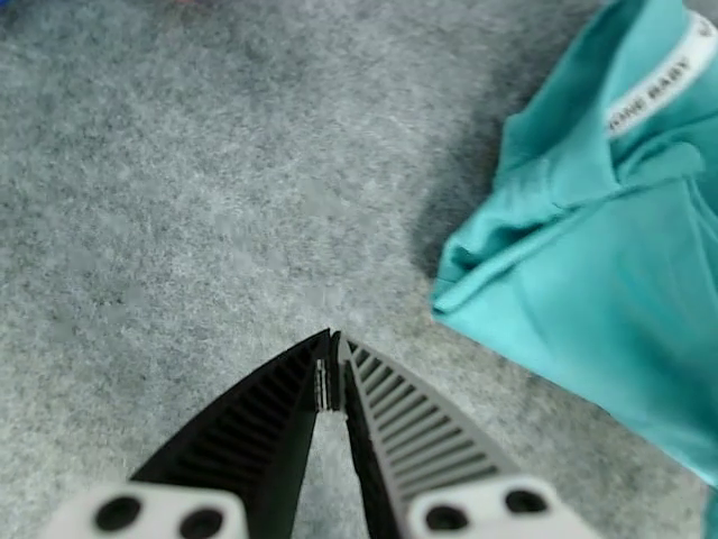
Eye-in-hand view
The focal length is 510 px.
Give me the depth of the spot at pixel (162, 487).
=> The camera is 0.078 metres from the spot at pixel (162, 487).
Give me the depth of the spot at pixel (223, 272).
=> The camera is 0.183 metres from the spot at pixel (223, 272).
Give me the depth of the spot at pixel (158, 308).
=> The camera is 0.187 metres from the spot at pixel (158, 308).
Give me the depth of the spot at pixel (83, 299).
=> The camera is 0.186 metres from the spot at pixel (83, 299).
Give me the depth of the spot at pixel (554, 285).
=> The camera is 0.161 metres from the spot at pixel (554, 285).
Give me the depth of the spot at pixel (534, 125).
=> The camera is 0.158 metres from the spot at pixel (534, 125).
